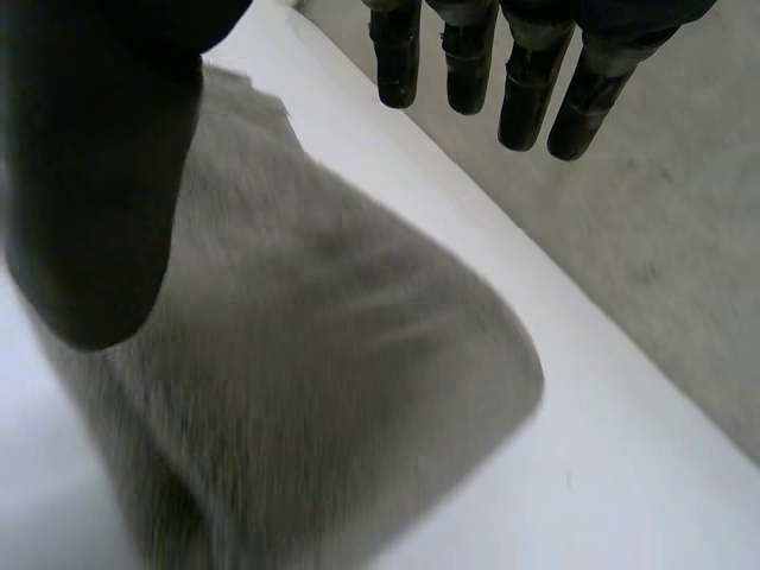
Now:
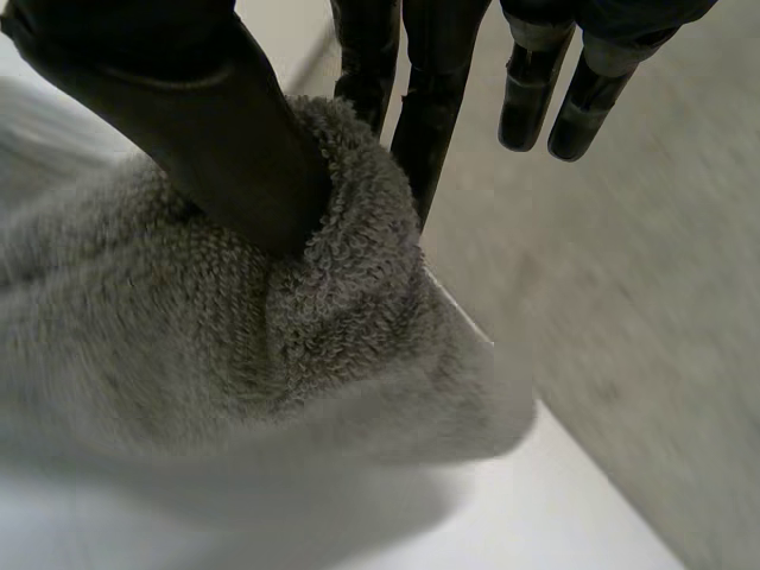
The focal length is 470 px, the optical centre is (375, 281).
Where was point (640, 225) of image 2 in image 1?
[685, 102]
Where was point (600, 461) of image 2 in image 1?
[638, 339]
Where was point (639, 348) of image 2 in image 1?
[680, 229]
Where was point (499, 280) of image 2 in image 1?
[535, 173]
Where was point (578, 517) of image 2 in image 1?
[619, 386]
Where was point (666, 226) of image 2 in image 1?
[714, 100]
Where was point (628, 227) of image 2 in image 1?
[672, 105]
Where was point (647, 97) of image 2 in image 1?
out of view
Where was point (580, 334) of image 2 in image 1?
[619, 220]
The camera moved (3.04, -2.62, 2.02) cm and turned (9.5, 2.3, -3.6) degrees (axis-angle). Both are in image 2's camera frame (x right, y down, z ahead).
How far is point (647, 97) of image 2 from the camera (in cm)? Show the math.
Match in image 1: out of view, so can't triangulate
Estimated depth ≈ 56.9 cm
